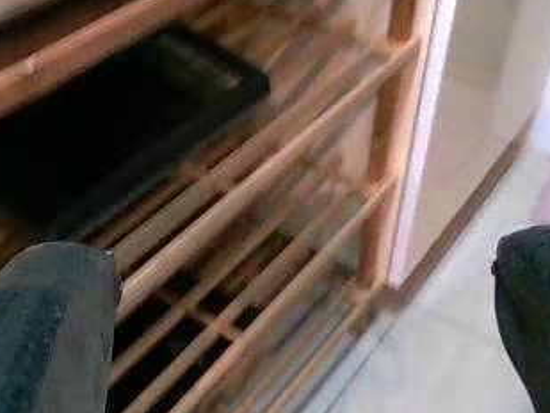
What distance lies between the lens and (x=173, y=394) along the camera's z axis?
0.699 metres

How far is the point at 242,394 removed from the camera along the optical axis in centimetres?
86.7

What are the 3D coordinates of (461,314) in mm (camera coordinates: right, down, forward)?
(275, 162, 1059)

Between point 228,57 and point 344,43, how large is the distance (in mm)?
172

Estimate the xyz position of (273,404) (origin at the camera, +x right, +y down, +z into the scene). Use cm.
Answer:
(-0.3, 25.2, 89.2)

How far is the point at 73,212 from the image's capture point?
0.503 meters

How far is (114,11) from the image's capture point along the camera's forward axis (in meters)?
0.383

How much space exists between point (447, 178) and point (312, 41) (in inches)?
12.15

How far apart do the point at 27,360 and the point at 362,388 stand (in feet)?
3.101

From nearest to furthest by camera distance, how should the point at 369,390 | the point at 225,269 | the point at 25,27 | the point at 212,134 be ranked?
the point at 25,27 → the point at 212,134 → the point at 225,269 → the point at 369,390

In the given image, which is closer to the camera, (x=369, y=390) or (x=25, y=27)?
(x=25, y=27)

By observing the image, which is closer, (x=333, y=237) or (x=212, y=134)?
(x=212, y=134)

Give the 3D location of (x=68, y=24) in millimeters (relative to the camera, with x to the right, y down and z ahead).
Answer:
(-108, -94, 367)

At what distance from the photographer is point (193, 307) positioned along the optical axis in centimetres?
73.5

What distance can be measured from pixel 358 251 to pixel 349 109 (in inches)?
11.76

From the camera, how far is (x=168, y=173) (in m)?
0.576

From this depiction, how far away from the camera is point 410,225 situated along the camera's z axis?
36.31 inches

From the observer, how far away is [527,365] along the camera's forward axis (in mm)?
94

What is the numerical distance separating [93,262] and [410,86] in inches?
28.76

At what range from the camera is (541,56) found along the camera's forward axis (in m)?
1.144

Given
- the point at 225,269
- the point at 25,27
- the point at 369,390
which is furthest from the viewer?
the point at 369,390

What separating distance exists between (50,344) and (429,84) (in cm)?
76.0

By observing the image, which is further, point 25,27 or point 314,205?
point 314,205
